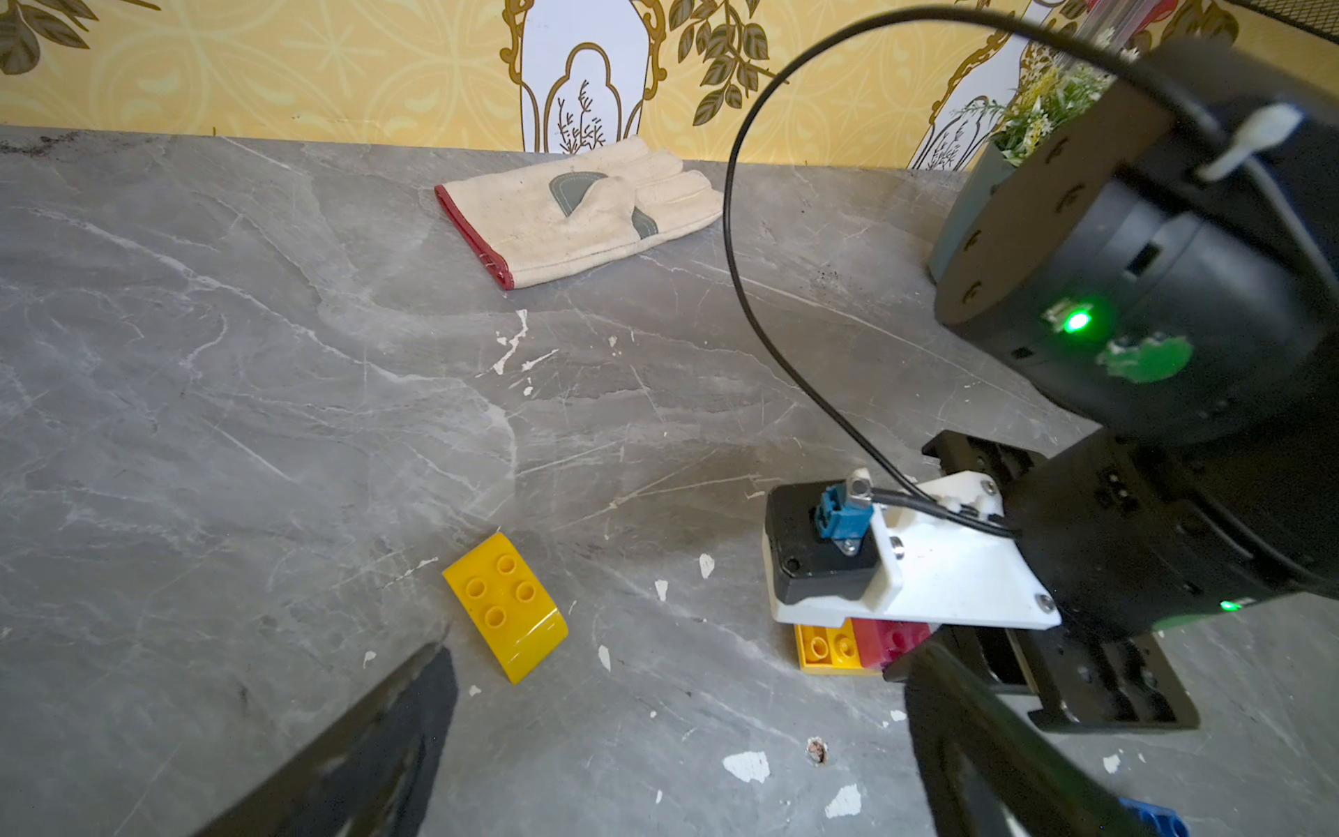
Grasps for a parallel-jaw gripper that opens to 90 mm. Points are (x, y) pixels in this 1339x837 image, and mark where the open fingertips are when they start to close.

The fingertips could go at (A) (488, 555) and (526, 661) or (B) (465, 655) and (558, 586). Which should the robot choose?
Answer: B

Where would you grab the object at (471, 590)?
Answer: [[455, 647], [552, 568]]

